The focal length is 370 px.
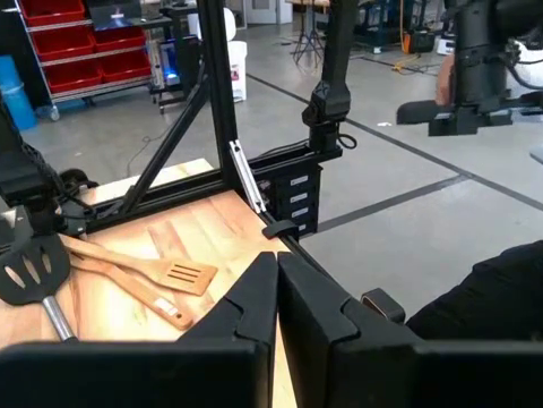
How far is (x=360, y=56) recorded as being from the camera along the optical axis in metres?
5.463

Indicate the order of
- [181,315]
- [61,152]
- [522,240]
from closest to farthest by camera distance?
[181,315] < [522,240] < [61,152]

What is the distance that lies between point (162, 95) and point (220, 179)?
394.4cm

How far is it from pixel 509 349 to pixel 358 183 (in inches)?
96.84

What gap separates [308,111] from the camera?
83.7cm

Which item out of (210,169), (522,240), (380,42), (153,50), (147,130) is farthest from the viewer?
(380,42)

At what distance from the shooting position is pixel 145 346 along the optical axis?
3.4 cm

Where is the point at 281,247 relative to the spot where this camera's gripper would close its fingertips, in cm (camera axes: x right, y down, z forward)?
(1.3, 5.2, 50.1)

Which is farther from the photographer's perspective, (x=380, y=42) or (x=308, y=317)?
(x=380, y=42)

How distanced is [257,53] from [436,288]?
191.94 inches

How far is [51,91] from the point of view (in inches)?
157.43

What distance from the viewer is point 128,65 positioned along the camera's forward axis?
4.397 meters

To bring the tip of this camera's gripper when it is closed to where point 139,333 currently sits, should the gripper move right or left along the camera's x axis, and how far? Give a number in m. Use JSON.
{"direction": "left", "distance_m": 0.176}

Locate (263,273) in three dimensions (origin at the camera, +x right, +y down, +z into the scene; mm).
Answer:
(-2, 17, 88)

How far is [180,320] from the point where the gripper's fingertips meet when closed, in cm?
41.7

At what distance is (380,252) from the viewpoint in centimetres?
184.7

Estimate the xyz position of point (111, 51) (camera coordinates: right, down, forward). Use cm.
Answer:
(-187.1, -177.8, 414.3)

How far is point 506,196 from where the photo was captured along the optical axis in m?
2.222

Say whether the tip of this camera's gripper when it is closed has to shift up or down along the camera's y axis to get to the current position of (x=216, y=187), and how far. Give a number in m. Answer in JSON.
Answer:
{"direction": "up", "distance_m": 0.054}

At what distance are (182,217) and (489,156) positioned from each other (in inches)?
102.34

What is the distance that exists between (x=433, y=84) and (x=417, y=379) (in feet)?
15.464

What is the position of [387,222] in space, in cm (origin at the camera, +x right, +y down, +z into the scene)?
(62.8, 10.3, 204.9)

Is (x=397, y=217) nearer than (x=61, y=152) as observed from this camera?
Yes

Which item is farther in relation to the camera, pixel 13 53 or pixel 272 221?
pixel 13 53

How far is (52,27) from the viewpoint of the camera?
146.64 inches

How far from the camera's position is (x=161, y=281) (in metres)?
0.544

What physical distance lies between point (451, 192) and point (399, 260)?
29.89 inches
